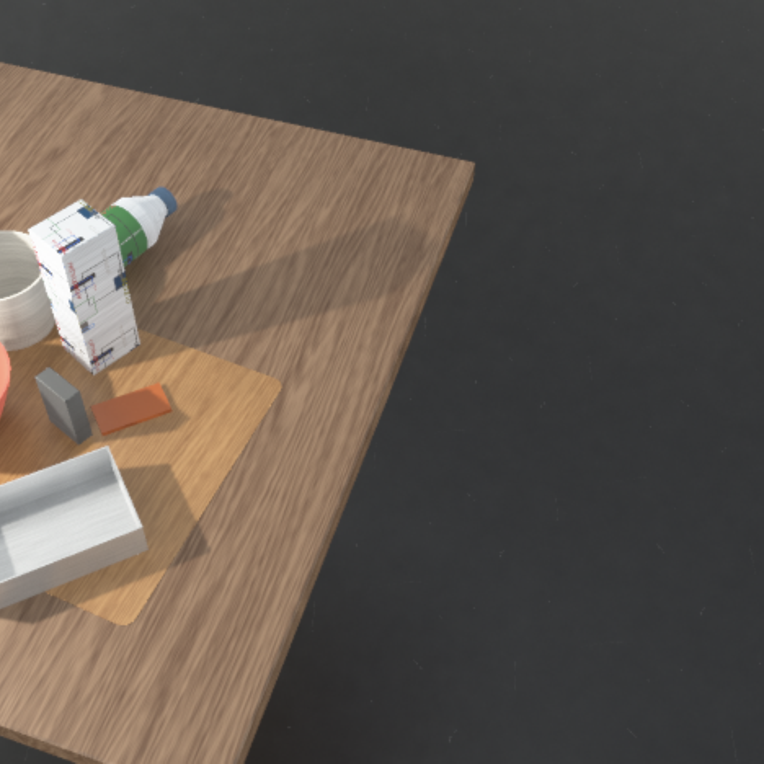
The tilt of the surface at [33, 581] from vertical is 0 deg.
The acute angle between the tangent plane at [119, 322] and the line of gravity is 0 deg.
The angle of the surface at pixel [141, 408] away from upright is 89 deg.
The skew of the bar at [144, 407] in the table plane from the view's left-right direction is 27 deg.
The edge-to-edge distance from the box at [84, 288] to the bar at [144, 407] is 0.037 m.
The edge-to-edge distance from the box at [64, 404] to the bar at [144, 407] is 0.007 m.
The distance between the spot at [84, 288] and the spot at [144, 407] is 0.122 m.
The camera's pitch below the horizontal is 51 deg.
